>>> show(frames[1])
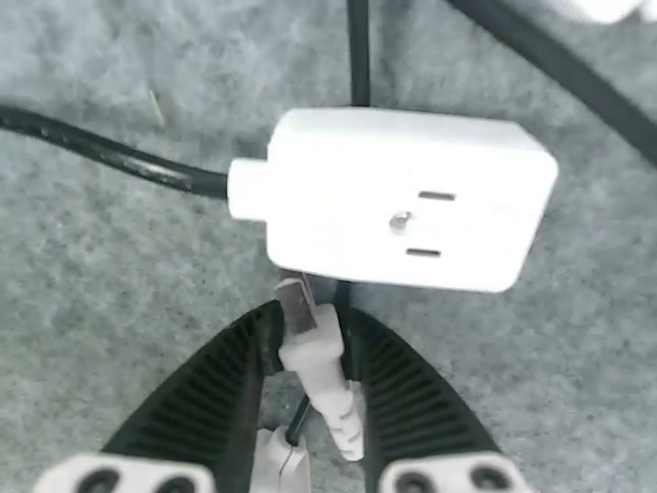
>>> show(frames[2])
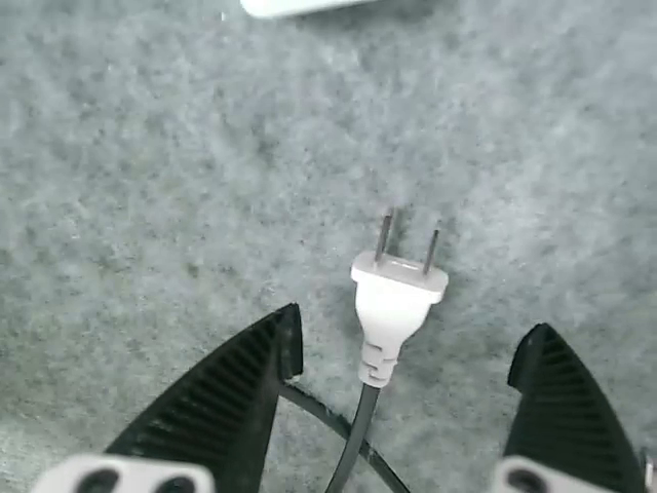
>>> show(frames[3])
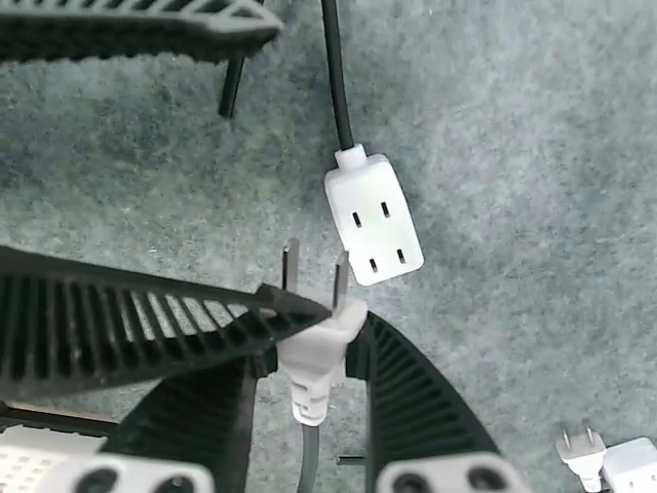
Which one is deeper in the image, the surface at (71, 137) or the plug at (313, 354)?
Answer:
The surface at (71, 137)
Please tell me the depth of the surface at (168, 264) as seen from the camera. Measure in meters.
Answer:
0.215 m
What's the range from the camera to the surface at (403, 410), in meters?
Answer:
0.091 m
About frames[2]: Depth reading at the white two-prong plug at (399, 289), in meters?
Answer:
0.119 m
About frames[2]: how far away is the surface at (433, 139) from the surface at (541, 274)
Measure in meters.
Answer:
0.047 m
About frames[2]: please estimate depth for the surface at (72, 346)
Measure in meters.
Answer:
0.169 m
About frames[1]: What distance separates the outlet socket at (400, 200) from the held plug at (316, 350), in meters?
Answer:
0.045 m
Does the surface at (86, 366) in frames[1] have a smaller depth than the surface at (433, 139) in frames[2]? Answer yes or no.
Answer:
No
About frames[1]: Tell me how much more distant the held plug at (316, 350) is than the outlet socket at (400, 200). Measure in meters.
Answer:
0.027 m
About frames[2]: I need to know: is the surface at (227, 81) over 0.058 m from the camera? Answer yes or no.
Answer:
Yes
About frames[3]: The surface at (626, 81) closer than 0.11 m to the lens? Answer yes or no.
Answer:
No
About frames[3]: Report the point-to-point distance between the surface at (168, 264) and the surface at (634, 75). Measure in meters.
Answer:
0.211 m
